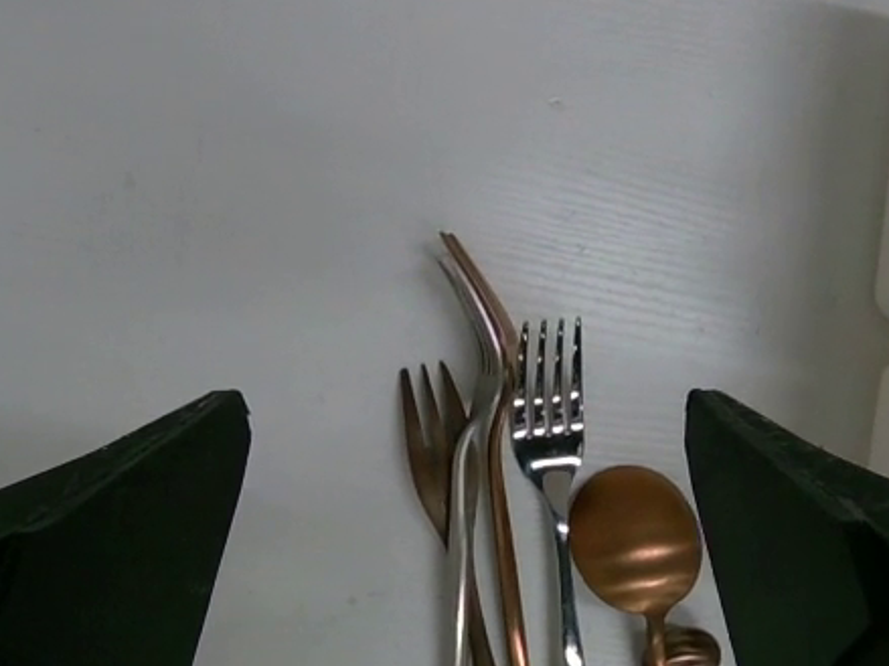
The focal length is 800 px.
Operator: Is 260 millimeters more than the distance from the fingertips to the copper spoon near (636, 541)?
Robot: yes
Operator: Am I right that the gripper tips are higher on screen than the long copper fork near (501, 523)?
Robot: yes
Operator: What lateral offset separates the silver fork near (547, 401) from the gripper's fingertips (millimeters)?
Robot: 26 right
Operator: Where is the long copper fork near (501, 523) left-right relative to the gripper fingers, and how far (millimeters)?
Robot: 9 right
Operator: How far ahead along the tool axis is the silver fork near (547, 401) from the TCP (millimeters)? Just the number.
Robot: 77
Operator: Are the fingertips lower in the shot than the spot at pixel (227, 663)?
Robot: no
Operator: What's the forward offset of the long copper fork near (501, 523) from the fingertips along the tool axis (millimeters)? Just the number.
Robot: 40
